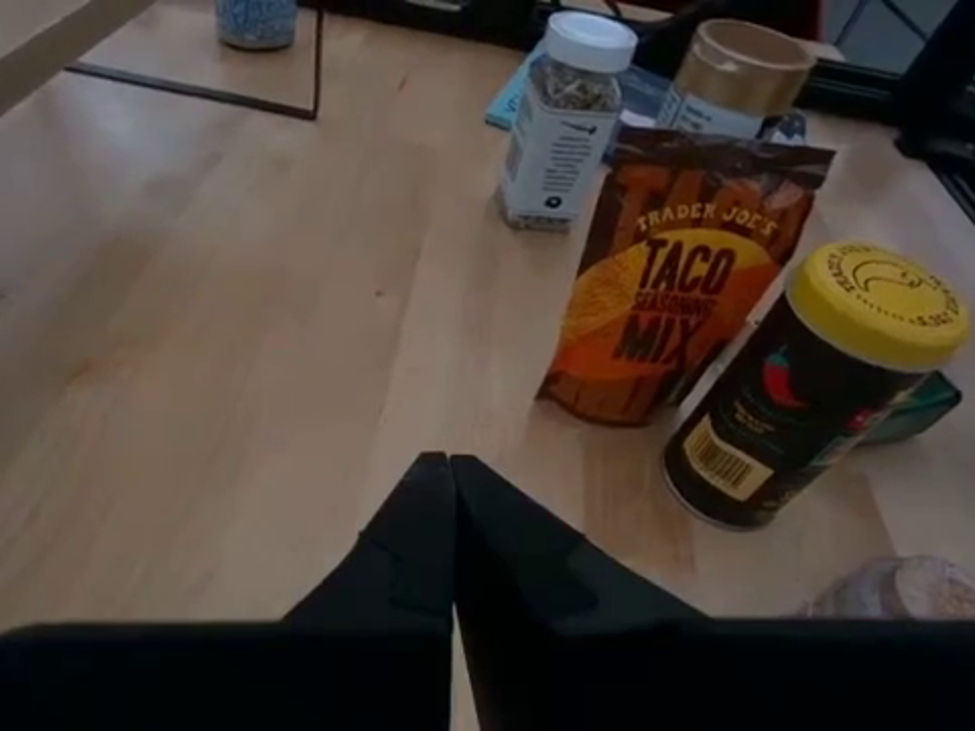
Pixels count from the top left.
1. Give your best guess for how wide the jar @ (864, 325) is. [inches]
2 inches
